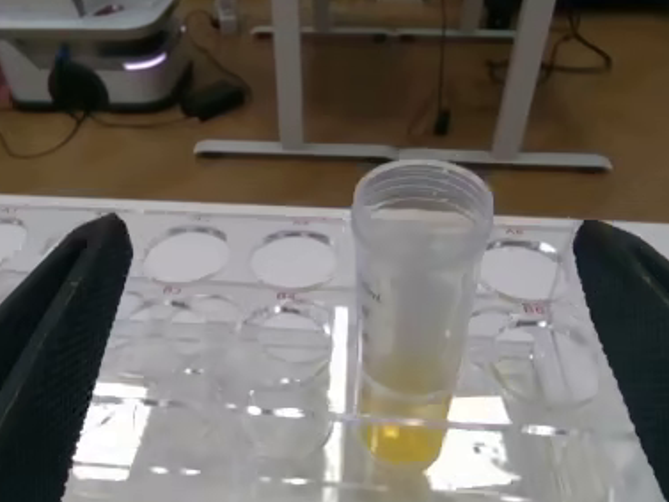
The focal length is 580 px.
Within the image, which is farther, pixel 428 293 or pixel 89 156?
pixel 89 156

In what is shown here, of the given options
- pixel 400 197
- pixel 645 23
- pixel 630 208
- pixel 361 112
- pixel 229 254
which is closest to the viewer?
pixel 400 197

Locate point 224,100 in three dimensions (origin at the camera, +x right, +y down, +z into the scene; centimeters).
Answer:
(-36.5, -49.7, 189.8)

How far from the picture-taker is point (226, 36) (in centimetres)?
243.0

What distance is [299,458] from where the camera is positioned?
213mm

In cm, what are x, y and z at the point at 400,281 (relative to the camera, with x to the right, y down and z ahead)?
(1.5, 0.7, 13.5)

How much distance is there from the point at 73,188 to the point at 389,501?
1592 millimetres

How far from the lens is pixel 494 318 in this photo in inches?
7.10

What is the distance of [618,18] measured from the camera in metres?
2.540

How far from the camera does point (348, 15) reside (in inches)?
102.75

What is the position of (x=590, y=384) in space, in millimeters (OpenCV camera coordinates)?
(77, 40, 176)

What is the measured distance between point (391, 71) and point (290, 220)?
2.066 m

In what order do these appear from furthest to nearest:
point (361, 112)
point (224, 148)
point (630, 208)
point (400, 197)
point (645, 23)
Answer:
1. point (645, 23)
2. point (361, 112)
3. point (224, 148)
4. point (630, 208)
5. point (400, 197)

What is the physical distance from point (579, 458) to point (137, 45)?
1932 millimetres

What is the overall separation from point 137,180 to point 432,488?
5.093 ft

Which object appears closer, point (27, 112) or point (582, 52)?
point (27, 112)

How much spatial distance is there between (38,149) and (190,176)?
0.530 meters

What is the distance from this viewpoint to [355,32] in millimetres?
2411

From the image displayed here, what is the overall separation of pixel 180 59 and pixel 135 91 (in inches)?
9.99

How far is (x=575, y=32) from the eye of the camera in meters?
2.407

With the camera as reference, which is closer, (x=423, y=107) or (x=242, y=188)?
(x=242, y=188)

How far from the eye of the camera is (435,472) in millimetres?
210

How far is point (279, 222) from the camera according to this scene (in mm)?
204
